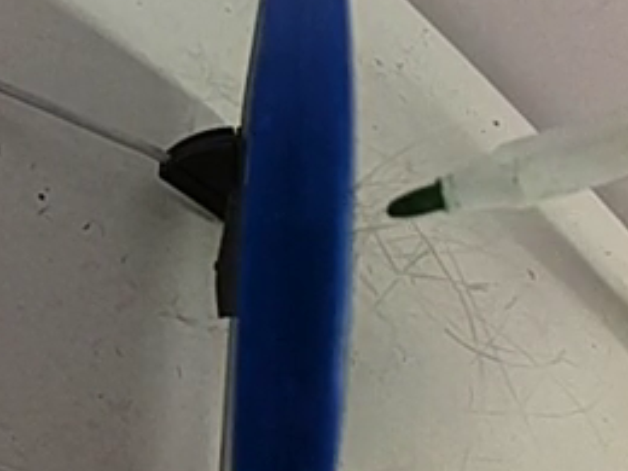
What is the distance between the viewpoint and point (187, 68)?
0.41m

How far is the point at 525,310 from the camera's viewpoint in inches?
19.13

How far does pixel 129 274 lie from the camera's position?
30.1 centimetres

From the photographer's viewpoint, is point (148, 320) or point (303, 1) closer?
point (303, 1)

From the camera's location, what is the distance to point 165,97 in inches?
15.05

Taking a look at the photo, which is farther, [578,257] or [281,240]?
[578,257]

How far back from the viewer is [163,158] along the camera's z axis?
0.35 m

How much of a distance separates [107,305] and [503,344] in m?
0.24

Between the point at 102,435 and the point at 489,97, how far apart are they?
1.665 feet

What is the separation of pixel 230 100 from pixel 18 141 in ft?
0.46

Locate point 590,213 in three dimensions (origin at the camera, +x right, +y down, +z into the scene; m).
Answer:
(0.234, -0.016, 0.669)

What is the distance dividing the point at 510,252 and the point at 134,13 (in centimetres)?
27.8

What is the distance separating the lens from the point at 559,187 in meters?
0.10

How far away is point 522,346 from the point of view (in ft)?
1.50

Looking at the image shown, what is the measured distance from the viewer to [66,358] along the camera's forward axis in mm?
260

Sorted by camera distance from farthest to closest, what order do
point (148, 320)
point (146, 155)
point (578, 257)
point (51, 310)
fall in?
1. point (578, 257)
2. point (146, 155)
3. point (148, 320)
4. point (51, 310)

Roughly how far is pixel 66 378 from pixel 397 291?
197 millimetres

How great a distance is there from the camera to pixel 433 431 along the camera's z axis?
0.36 m

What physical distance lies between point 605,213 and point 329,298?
70.0cm

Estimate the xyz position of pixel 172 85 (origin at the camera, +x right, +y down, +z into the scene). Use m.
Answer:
(-0.069, -0.073, 0.391)

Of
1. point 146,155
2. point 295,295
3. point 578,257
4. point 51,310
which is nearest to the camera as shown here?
point 295,295

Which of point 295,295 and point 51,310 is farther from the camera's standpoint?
point 51,310

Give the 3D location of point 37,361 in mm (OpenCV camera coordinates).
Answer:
(-88, 41, 252)
